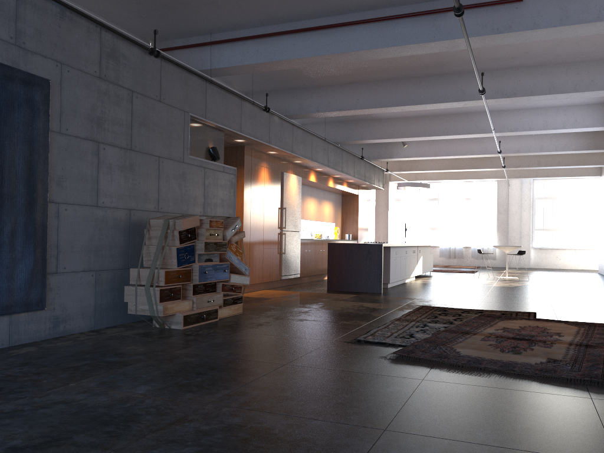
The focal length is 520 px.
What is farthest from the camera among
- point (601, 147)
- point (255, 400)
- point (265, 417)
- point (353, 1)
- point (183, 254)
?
point (601, 147)

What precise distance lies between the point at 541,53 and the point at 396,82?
2.49 metres

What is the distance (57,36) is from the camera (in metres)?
5.14

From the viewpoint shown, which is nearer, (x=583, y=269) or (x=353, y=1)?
(x=353, y=1)

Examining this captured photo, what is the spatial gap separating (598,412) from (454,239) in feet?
66.5

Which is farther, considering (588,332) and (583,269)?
(583,269)

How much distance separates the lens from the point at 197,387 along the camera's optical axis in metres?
3.52

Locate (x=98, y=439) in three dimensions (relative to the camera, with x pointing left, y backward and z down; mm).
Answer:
(1112, -2579, 996)

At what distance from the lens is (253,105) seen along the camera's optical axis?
884 centimetres

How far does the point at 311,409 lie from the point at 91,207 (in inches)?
146

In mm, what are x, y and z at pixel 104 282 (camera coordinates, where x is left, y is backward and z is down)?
(2427, -5760, 489)

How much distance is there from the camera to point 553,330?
5.96 metres

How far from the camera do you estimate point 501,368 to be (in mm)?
4132

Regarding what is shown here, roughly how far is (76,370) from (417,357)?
268cm

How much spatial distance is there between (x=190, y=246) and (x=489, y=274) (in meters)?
12.8

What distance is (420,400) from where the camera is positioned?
3.31 m

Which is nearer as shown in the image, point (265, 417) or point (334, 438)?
point (334, 438)

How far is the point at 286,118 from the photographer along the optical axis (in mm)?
9840

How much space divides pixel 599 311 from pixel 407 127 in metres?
6.24

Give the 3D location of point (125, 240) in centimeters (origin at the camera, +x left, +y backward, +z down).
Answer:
(230, -607, 4)

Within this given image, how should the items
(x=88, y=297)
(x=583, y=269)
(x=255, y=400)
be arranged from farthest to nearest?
(x=583, y=269) > (x=88, y=297) > (x=255, y=400)

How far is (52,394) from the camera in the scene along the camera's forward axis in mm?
3296

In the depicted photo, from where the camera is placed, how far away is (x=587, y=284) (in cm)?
1347
